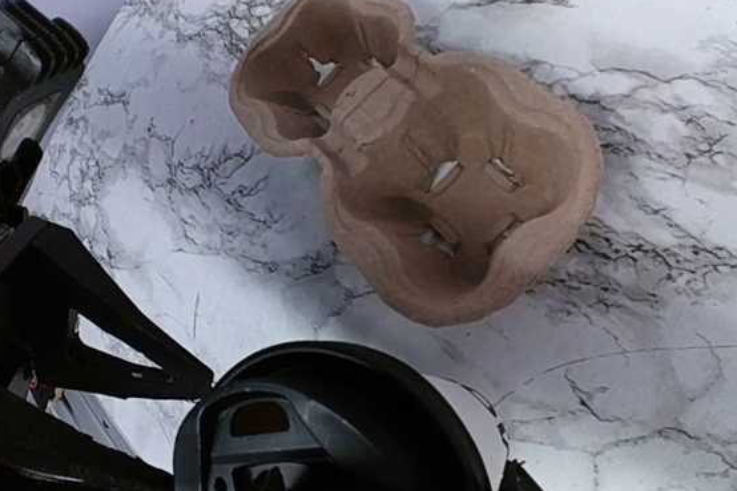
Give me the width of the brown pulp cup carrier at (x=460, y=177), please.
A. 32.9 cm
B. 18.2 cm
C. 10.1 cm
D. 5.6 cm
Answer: C. 10.1 cm
